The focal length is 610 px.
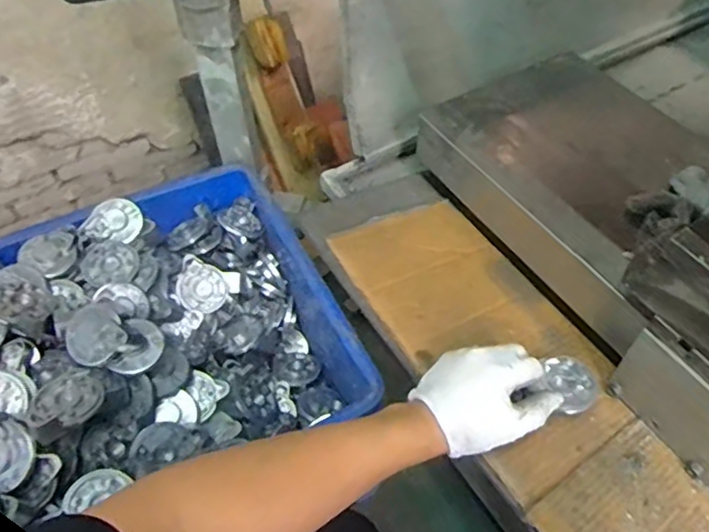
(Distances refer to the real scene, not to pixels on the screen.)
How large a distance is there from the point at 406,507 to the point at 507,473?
76.1 cm

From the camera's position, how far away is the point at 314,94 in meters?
1.76

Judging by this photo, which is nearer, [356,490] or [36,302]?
[356,490]

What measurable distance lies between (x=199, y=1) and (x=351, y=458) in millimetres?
525

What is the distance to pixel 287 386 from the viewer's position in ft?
2.69

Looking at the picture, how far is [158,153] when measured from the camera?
5.676 ft

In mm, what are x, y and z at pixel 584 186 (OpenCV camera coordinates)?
(243, -84, 626)

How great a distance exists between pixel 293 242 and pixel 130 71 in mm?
996

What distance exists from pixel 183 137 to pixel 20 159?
39.7 cm

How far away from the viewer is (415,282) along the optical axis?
650 millimetres

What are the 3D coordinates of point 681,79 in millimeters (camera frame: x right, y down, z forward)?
(533, -304, 952)

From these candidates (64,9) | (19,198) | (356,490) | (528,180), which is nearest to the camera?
(356,490)

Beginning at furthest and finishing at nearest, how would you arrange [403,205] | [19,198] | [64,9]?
1. [19,198]
2. [64,9]
3. [403,205]

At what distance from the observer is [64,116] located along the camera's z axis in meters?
1.50

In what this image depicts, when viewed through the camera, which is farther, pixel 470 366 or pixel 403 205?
pixel 403 205

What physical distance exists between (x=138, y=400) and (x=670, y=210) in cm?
57.6

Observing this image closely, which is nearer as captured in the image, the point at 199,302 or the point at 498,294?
the point at 498,294

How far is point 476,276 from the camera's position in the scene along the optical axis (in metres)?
0.67

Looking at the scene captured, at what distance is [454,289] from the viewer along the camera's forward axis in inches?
25.56

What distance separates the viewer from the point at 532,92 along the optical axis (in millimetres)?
719

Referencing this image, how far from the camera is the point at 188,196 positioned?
838 mm

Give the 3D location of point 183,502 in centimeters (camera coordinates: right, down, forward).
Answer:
(-11.0, 15.3, 40.0)

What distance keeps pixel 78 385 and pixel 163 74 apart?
1.11 m
